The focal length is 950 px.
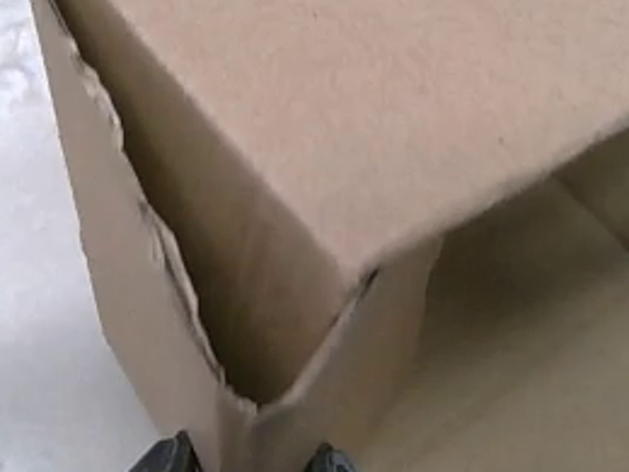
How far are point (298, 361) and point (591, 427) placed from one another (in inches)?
4.58

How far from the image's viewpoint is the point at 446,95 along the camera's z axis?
96 millimetres

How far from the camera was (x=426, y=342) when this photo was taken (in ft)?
0.663

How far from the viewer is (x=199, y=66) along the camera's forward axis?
97 millimetres

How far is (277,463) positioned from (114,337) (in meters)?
0.072

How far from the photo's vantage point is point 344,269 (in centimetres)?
8.5

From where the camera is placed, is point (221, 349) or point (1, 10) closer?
point (221, 349)

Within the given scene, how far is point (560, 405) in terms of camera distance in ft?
0.651

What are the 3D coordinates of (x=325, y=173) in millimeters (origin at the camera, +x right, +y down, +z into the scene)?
(1, -6, 90)

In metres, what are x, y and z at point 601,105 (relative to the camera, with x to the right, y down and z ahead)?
(0.029, -0.013, 0.097)

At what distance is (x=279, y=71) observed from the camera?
0.097 meters

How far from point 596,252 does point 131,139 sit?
135 mm

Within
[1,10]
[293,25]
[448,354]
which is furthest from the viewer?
[1,10]

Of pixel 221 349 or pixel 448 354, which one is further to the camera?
pixel 448 354

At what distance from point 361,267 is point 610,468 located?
0.431 ft

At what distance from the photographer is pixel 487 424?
0.194 meters

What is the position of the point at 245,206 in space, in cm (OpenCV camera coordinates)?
(-0.7, -0.3, 9.5)

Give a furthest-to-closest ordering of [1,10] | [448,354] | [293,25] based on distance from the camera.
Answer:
[1,10] > [448,354] > [293,25]

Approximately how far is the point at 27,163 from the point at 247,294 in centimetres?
13.3

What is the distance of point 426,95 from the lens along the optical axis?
9.6cm

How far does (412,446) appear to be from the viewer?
0.191 meters

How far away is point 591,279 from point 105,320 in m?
0.108
